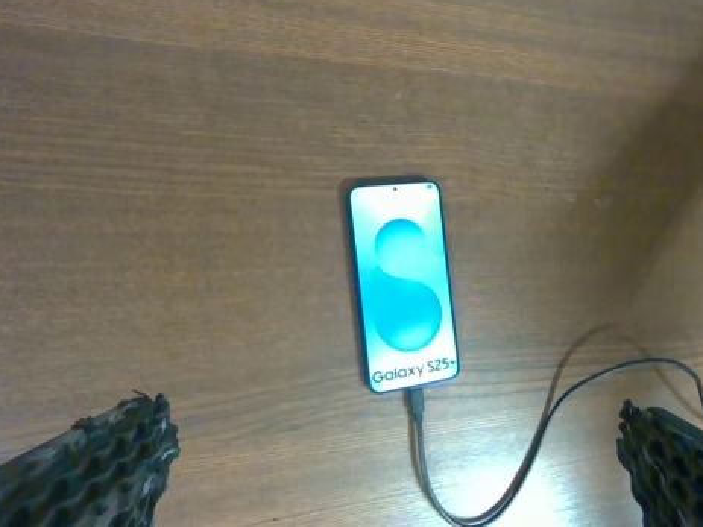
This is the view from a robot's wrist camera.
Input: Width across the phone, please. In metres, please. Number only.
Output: 0.074
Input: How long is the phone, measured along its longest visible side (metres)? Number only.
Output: 0.157
